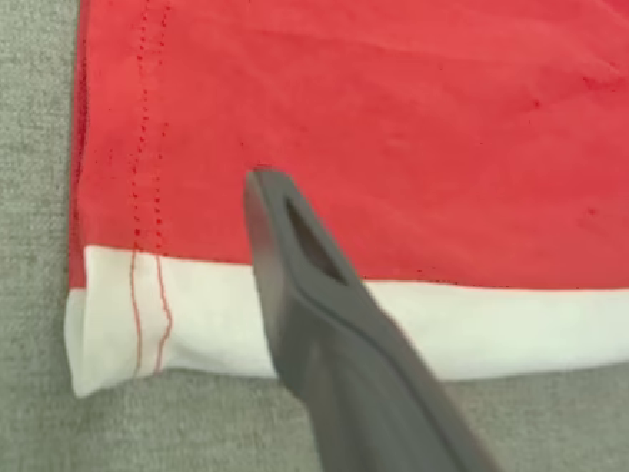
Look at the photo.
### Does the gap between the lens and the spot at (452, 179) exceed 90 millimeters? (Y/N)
Y.

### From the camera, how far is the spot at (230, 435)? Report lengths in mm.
From the lens, the spot at (230, 435) is about 132 millimeters away.

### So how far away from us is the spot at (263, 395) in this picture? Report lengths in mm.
The spot at (263, 395) is at a depth of 137 millimeters.

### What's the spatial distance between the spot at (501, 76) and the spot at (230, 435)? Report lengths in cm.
The vector from the spot at (501, 76) to the spot at (230, 435) has a length of 12.2 centimeters.

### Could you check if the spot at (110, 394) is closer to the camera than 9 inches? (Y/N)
Y.

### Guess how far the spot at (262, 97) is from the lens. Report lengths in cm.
Seen from the camera, the spot at (262, 97) lies at a depth of 15.1 centimeters.

